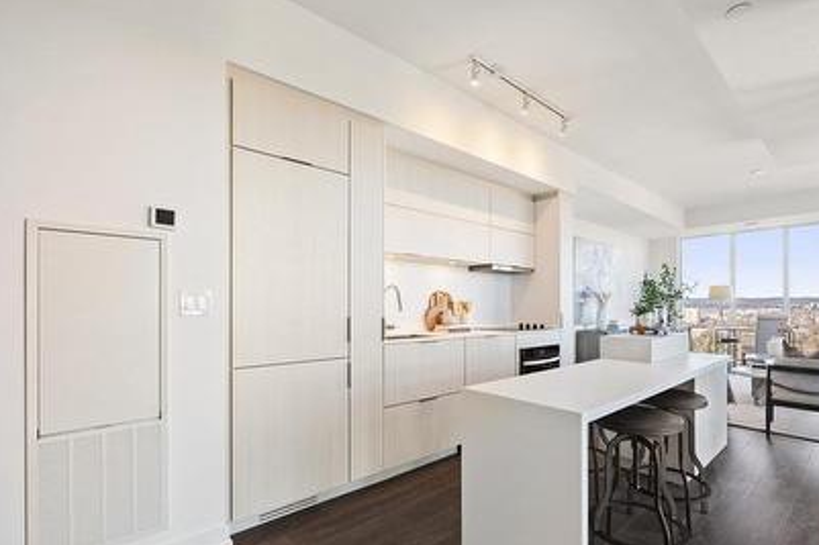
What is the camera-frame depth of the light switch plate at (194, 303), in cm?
204.9
